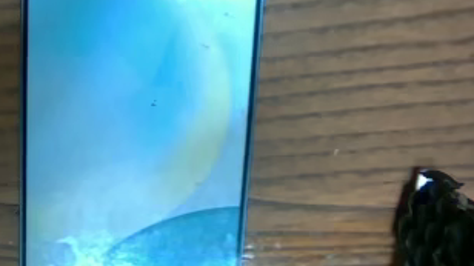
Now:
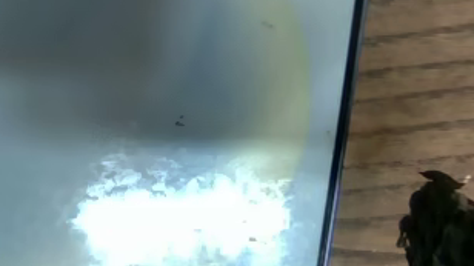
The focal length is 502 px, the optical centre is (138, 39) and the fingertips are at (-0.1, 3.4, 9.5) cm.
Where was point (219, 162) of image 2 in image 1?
[176, 130]
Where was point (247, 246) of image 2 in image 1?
[194, 189]
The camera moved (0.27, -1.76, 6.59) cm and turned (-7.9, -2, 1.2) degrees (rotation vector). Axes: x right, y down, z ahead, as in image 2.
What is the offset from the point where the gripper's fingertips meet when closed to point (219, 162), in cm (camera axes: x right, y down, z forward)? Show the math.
Same point in image 1: (176, 130)
Lens distortion: small
With the camera's turn undone = (176, 130) rotated by (7.9, 2, -1.2) degrees = (194, 59)
Parallax in y = 59 - 162 = -103 px
Pixels from centre = 59 - 39 = 20 px
Depth = (focal length * move down - pixels from centre * move ahead) / parallax = (502 * (-1.76) - 20 * 6.59) / (-103) = (-883.52 - 131.8) / (-103) = -1015.32 / (-103) = 9.9 cm
Right of the camera = (x - centre x) * depth / focal length = (219 - 138) * 9.9 / 502 = 1.6 cm
Down from the camera = (y - centre y) * depth / focal length = (162 - 39) * 9.9 / 502 = 2.4 cm
From the fingertips = (right, down, depth) - fingertips = (1.6, 2.4, 9.9) - (-0.1, 3.4, 9.5) = (1.7, -1.0, 0.4) cm
Between the fingers? maybe
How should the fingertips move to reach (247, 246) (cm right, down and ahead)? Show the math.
Same point in image 1: (194, 189)
Lens distortion: small
With the camera's turn undone = (194, 189) rotated by (7.9, 2, -1.2) degrees = (212, 115)
Parallax in y = 115 - 246 = -131 px
Pixels from centre = 115 - 39 = 76 px
Depth = (focal length * move down - pixels from centre * move ahead) / parallax = (502 * (-1.76) - 76 * 6.59) / (-131) = (-883.52 - 500.84) / (-131) = -1384.36 / (-131) = 10.6 cm
Right of the camera = (x - centre x) * depth / focal length = (247 - 138) * 10.6 / 502 = 2.3 cm
Down from the camera = (y - centre y) * depth / focal length = (246 - 39) * 10.6 / 502 = 4.4 cm
From the fingertips = (right, down, depth) - fingertips = (2.3, 4.4, 10.6) - (-0.1, 3.4, 9.5) = (2.4, 1.0, 1.1) cm
Between the fingers? maybe
